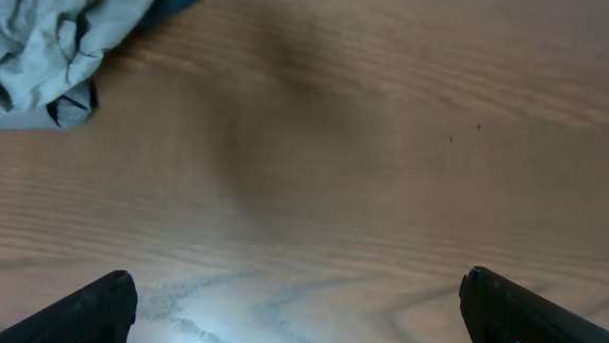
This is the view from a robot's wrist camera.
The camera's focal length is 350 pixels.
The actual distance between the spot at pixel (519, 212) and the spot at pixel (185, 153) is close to 350 millimeters.
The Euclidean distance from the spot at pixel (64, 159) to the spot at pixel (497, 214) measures 428 millimeters.
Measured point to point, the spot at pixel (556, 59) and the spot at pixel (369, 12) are 237 millimeters apart.
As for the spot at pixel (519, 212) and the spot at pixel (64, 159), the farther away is the spot at pixel (519, 212).
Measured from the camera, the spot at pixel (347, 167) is 348 millimeters away.
